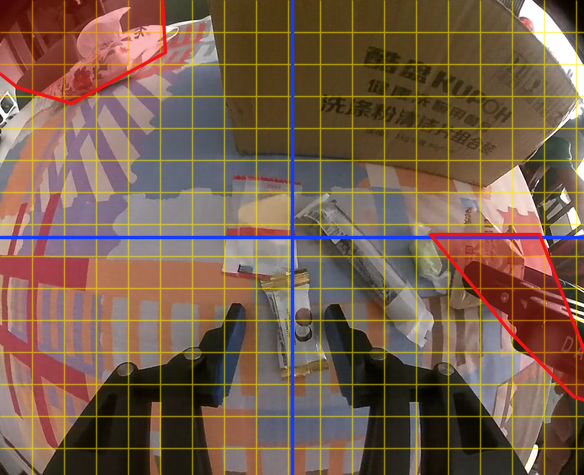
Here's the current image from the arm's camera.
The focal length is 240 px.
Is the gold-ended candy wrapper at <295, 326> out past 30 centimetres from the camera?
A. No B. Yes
A
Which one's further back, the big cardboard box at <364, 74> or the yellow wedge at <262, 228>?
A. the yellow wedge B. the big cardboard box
A
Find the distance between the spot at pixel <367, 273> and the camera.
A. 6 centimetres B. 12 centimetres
B
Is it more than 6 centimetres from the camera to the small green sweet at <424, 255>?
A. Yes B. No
A
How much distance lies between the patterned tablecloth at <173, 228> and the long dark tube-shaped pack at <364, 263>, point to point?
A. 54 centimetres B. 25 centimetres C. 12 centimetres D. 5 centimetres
C
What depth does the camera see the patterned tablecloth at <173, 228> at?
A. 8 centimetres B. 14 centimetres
B
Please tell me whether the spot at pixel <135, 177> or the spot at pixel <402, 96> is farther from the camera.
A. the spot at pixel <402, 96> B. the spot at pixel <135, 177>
B
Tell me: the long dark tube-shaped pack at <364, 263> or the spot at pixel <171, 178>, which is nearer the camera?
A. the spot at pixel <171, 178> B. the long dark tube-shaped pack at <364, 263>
B
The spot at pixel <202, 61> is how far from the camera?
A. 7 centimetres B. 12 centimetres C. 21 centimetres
C
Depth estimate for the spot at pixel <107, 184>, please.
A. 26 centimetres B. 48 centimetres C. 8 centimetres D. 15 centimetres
D
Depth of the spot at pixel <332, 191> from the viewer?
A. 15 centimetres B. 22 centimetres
A
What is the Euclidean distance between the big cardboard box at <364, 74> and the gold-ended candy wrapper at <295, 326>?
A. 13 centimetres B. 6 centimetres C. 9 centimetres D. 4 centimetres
A
